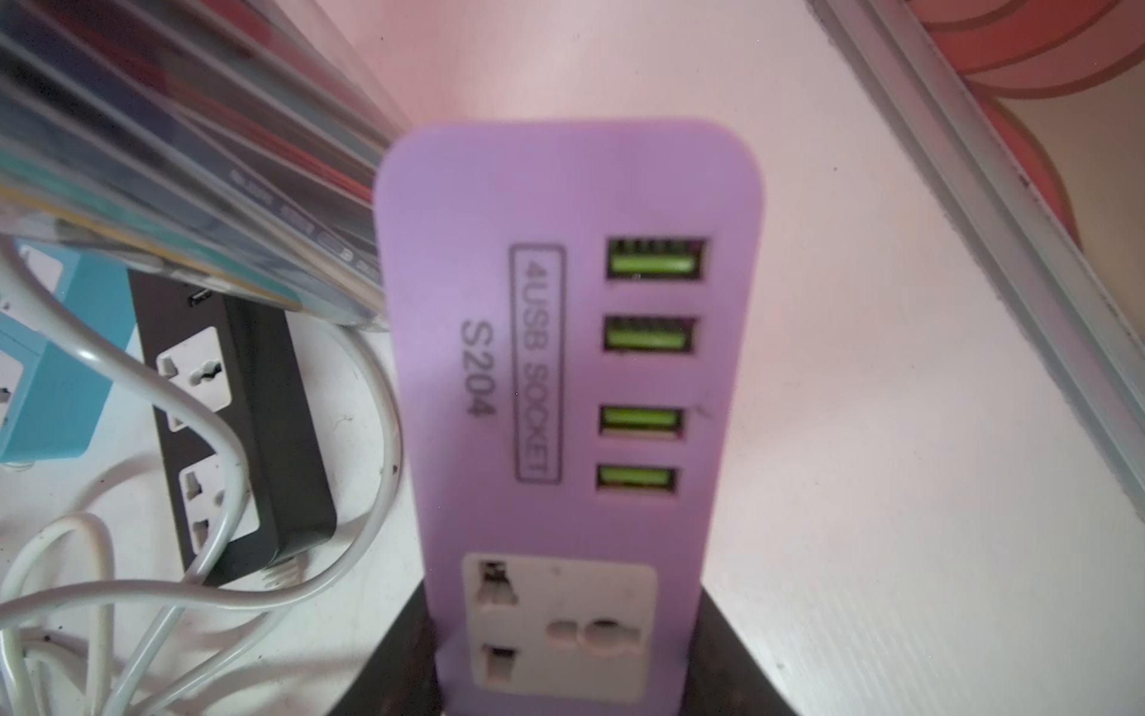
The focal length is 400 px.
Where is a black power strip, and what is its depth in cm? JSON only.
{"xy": [216, 344], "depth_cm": 17.3}
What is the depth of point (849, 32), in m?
0.163
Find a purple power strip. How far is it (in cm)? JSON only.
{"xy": [566, 560], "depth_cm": 6.5}
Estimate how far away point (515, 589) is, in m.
0.068
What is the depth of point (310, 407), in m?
0.193
